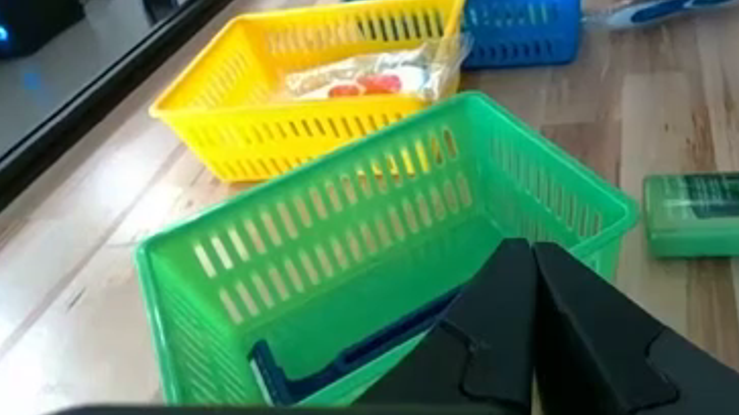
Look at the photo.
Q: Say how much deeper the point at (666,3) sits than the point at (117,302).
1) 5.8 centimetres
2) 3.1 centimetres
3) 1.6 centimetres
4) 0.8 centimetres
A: 1
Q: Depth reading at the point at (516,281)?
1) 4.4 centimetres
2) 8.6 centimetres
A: 2
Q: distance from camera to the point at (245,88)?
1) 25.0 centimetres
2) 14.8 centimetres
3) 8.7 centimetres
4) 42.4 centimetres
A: 4
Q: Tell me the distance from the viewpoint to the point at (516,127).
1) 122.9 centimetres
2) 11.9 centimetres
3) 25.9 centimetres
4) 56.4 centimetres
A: 3
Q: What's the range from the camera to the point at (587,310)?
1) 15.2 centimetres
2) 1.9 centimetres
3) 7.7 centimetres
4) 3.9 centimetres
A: 3
